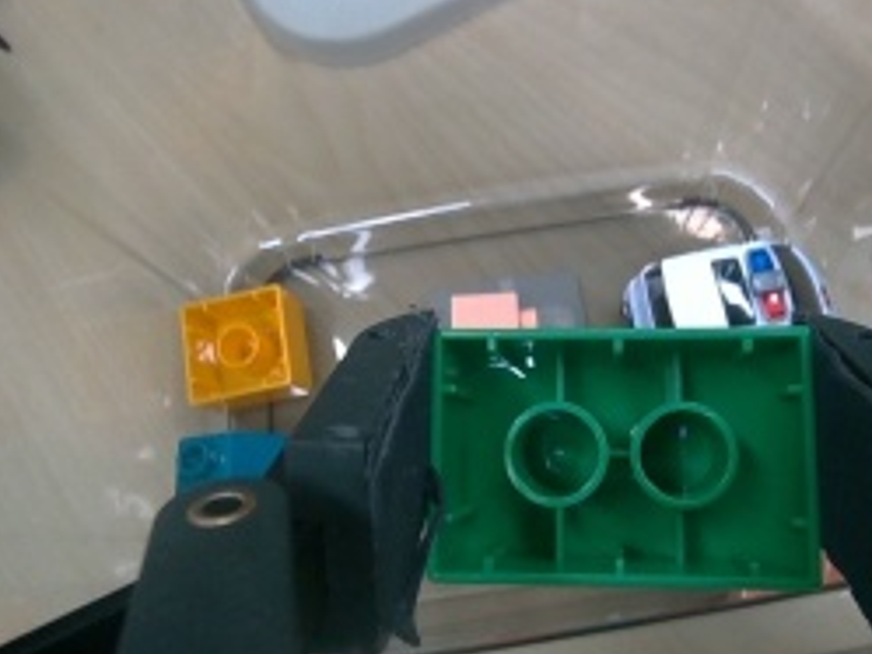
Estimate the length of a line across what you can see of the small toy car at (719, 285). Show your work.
Real size ~ 6.0 cm
Endpoints: (623, 292), (822, 279)
Apparent size = sqrt((822 - 623)**2 + (292 - 279)**2) = 199 px
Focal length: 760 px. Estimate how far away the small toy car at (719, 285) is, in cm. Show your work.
Depth = focal length * real size / apparent size = 760 * 6.0 / 199 = 22.9 cm
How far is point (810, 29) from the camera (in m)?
0.208
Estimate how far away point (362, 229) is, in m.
0.269
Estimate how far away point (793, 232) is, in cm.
26.0
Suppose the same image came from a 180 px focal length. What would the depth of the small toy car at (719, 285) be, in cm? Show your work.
Depth = focal length * real size / apparent size = 180 * 6.0 / 199 = 5.4 cm
